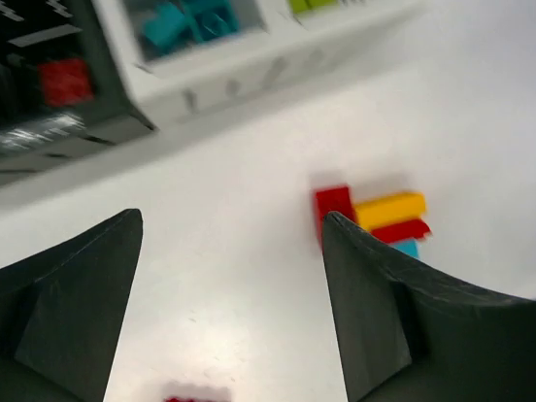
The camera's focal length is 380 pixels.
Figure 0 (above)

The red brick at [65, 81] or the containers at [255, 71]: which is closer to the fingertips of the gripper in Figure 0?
the containers
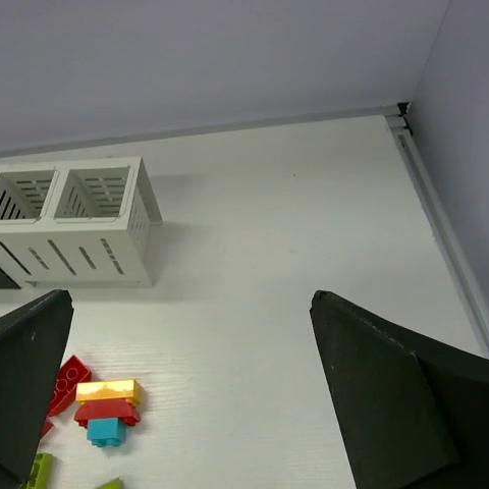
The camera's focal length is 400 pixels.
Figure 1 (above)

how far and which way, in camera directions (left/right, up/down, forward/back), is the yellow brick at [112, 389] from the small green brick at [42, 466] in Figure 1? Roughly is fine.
7 cm right, then 7 cm up, then 2 cm forward
